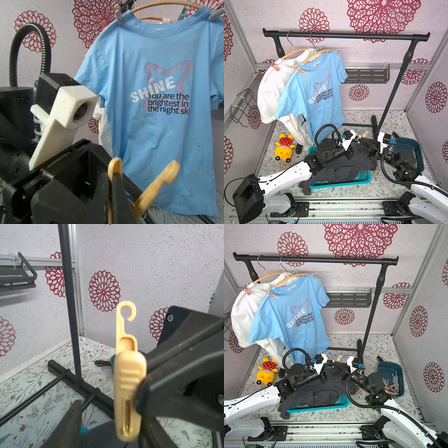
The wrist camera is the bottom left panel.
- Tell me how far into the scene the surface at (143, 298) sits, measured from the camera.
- 598 mm.
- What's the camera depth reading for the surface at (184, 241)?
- 448 mm.
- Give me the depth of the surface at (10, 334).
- 502 mm.
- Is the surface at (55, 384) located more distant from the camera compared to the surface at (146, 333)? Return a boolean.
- False
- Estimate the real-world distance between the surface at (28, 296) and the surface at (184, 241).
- 637 mm.
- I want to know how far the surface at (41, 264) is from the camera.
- 533 mm.
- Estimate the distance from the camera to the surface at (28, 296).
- 525 mm.
